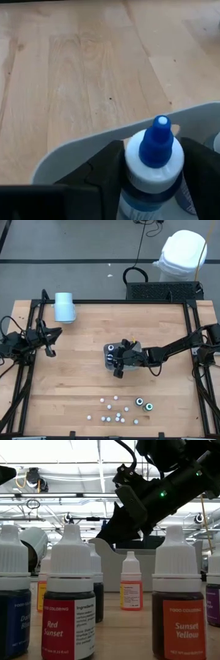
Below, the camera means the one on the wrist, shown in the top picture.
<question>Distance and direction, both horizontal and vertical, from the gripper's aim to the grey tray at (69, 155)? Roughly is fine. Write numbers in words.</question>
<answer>left five centimetres, then down one centimetre</answer>
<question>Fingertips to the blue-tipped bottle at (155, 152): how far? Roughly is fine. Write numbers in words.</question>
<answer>three centimetres</answer>
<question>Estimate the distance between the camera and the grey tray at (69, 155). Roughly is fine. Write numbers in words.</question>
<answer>eleven centimetres</answer>
